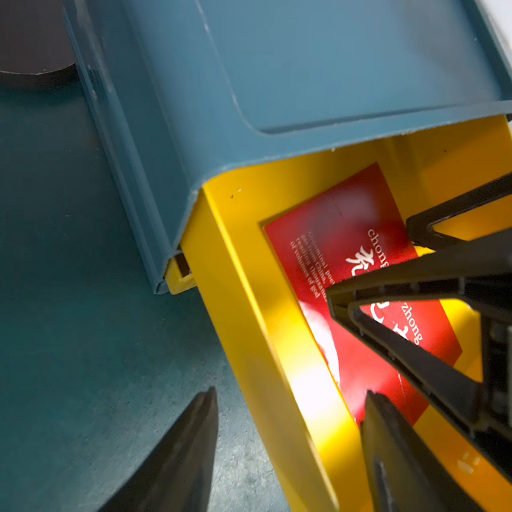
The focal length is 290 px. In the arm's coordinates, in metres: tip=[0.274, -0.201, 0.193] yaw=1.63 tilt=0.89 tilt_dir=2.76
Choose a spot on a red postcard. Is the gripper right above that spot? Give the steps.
Red postcard: at (340, 237)
Going straight down, the gripper lands at: (196, 371)
Error right in the image: about 0.053 m
Error up in the image: about 0.078 m
Image right, in the arm's axes = (cos(yaw), sin(yaw)) = (cos(1.63), sin(1.63)) = (-0.059, 0.998)
Image up, in the arm's axes = (-sin(yaw), cos(yaw)) = (-0.998, -0.059)
Move = error right * image right + error up * image up = 0.053 * (-0.059, 0.998) + 0.078 * (-0.998, -0.059) = (-0.081, 0.048) m
New position = tip + move = (0.274, -0.201) + (-0.081, 0.048) = (0.193, -0.153) m
Distance to move = sqrt((-0.081)^2 + 0.048^2) = 0.094 m
Lined up (within 0.02 m)? 0.094 >= 0.02, so no
